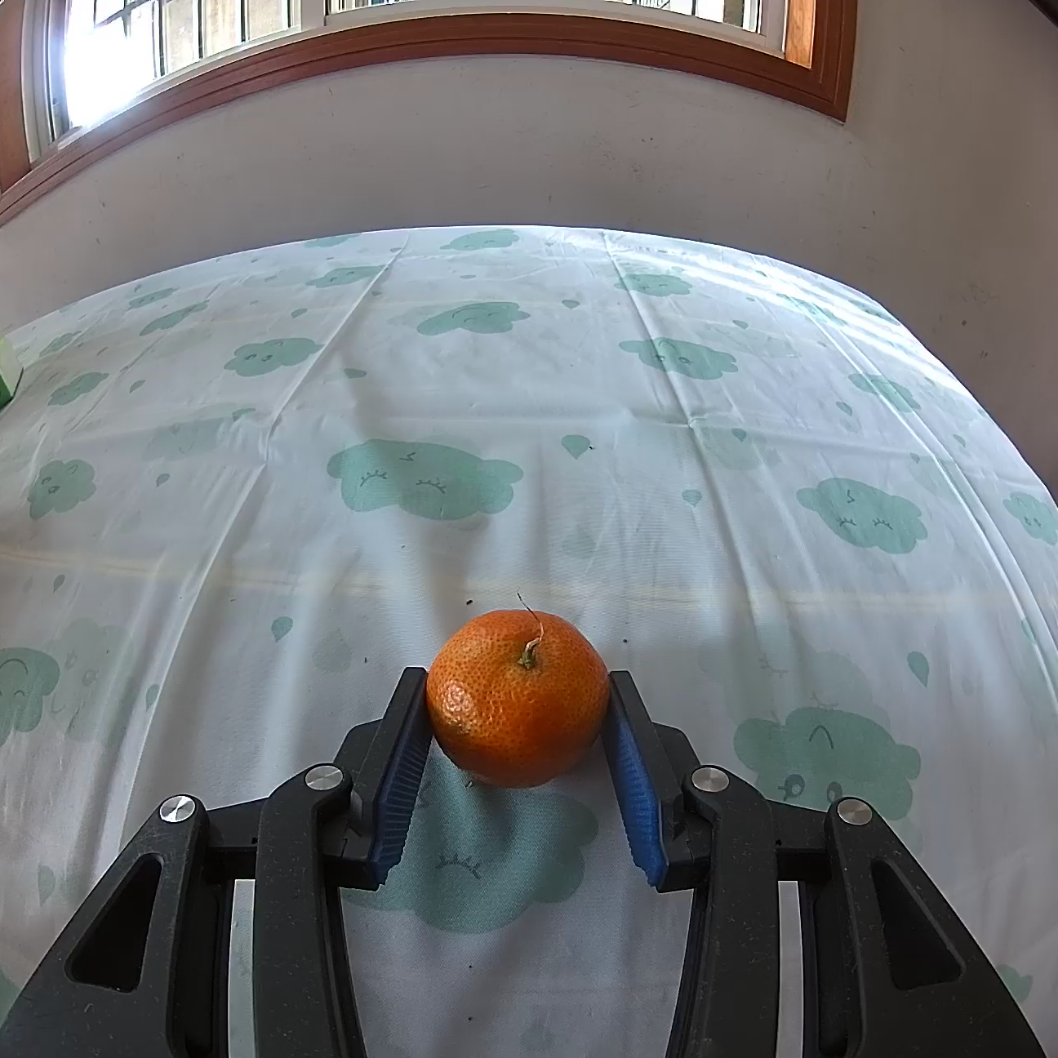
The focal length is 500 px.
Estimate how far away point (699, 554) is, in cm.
16.0
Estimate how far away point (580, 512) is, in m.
0.172
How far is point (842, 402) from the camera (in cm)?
23.4
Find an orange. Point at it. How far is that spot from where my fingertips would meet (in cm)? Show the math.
Where the fingertips would meet: at (517, 691), depth ≈ 12.9 cm
Orange: at (518, 683), depth ≈ 9.8 cm
Ahead = object depth - fingertip depth = 9.8 - 12.9 = -3.1 cm
Right of the fingertips ≈ 0.0 cm
Down from the fingertips ≈ -1.0 cm
Distance = sqrt(ahead^2 + right^2 + down^2) = sqrt((-3.1)^2 + 0.0^2 + (-1.0)^2) = 3.3 cm
